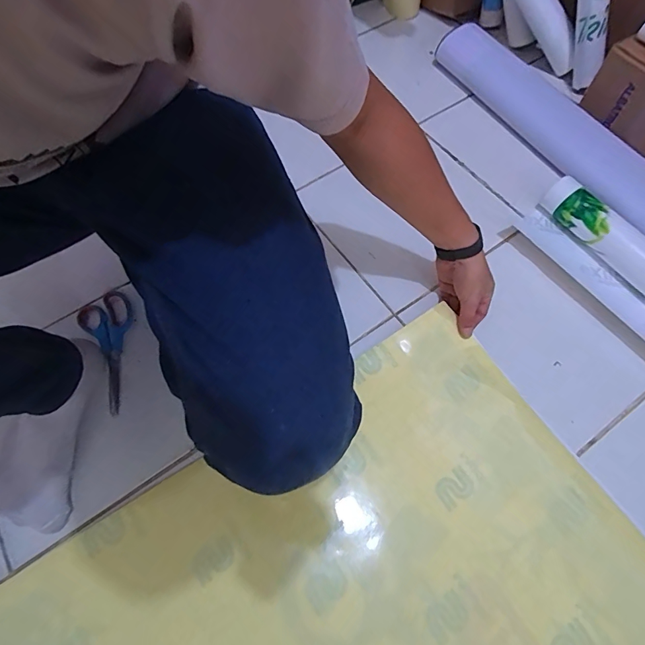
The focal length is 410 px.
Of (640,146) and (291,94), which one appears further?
(640,146)

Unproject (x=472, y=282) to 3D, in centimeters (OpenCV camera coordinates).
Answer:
(20.3, -5.4, 54.8)

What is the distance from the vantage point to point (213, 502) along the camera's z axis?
519mm

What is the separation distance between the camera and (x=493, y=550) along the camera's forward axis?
0.493 meters

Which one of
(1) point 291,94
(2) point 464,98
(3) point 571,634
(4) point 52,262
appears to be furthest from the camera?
(2) point 464,98

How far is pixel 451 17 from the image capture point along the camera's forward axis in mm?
939

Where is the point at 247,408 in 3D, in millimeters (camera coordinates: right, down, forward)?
(-53, 60, 287)

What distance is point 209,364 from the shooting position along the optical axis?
29.5cm

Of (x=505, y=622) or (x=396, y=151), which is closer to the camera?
(x=396, y=151)

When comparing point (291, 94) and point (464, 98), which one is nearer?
point (291, 94)

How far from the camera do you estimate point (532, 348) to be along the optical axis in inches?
24.38

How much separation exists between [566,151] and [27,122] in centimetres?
81.6

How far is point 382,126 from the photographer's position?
0.402 meters

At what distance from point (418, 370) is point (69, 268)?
638 mm

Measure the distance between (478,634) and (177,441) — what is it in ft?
1.465

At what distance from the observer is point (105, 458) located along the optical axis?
55.6 cm

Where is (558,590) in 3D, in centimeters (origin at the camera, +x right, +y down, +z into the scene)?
(27.5, 31.2, 47.4)

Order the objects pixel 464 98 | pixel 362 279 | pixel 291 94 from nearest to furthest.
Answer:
pixel 291 94 < pixel 362 279 < pixel 464 98

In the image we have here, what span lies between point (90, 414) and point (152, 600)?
25.3 cm

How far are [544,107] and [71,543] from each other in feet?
3.391

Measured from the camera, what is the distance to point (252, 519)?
51.4 cm

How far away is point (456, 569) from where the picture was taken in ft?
1.594

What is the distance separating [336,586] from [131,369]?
40.5cm
